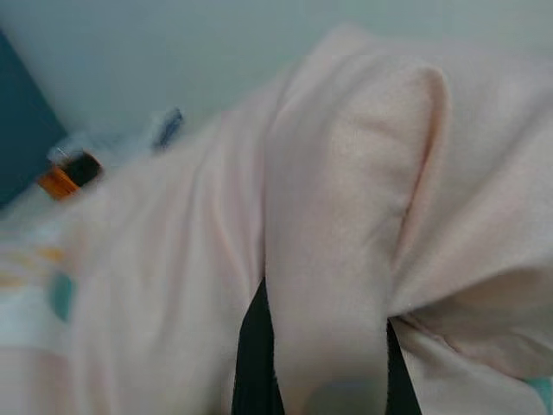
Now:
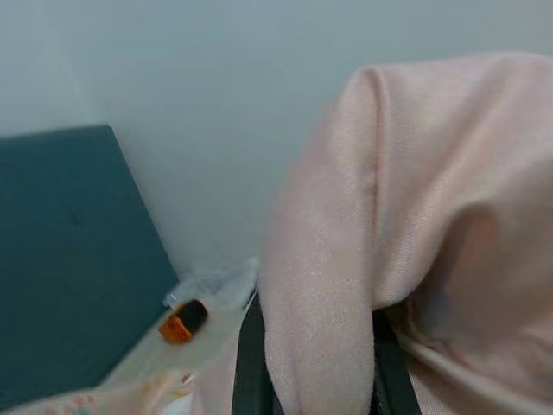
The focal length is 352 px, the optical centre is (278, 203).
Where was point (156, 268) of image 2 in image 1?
[32, 116]
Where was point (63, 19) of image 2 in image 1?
out of view
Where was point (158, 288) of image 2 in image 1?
[38, 140]
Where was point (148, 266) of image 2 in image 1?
[18, 112]
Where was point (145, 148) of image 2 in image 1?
out of view
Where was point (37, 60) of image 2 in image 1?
out of view
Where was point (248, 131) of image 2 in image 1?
out of view
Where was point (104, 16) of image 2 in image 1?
out of view
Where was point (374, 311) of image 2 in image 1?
on the gripper
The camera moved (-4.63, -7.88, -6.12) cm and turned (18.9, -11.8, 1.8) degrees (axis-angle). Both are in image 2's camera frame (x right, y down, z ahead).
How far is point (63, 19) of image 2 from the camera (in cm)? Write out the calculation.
Same point in image 1: out of view, so can't triangulate
Depth ~ 87.9 cm
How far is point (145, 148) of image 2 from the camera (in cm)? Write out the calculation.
Same point in image 1: out of view, so can't triangulate
Depth ~ 95.1 cm
